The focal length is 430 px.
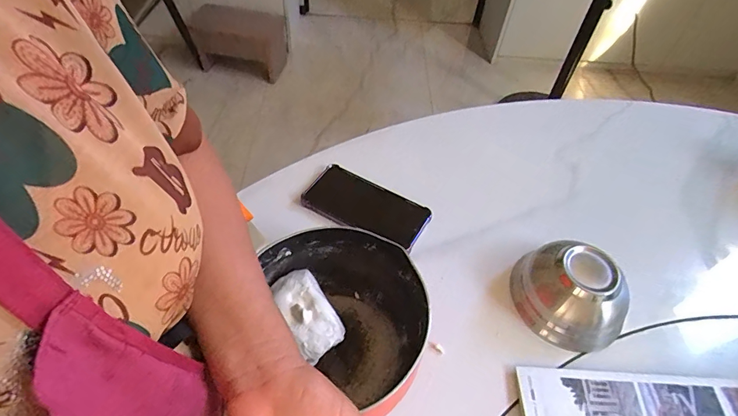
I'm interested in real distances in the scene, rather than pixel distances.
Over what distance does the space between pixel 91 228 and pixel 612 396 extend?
0.470m

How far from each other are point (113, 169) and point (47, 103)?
0.034m

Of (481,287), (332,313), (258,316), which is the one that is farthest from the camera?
(481,287)

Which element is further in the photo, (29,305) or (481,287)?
(481,287)

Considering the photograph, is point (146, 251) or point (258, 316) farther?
point (258, 316)

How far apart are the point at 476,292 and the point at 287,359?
0.960ft

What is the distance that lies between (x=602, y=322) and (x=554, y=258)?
80 millimetres

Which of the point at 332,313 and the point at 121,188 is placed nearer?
the point at 121,188

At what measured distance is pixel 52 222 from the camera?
6.57 inches

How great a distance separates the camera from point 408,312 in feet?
1.514

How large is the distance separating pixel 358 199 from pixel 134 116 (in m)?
0.374

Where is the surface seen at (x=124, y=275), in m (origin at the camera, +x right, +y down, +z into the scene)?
(-0.109, 0.030, 0.189)

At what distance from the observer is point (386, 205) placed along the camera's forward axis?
56.2cm

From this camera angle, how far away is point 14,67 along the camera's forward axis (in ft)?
0.519

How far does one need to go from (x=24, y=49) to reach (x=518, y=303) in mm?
475

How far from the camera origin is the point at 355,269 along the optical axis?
1.568 feet

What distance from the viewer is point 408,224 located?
1.781ft

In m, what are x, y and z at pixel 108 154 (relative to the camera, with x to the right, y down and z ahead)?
(-0.114, -0.023, 0.186)

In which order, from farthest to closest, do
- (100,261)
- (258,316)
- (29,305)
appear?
(258,316) > (100,261) > (29,305)

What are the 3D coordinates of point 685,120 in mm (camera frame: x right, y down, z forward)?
(526, -145, 707)

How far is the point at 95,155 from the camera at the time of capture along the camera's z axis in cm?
18.0

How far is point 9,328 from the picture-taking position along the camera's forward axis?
15.8 centimetres

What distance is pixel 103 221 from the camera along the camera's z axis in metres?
0.181
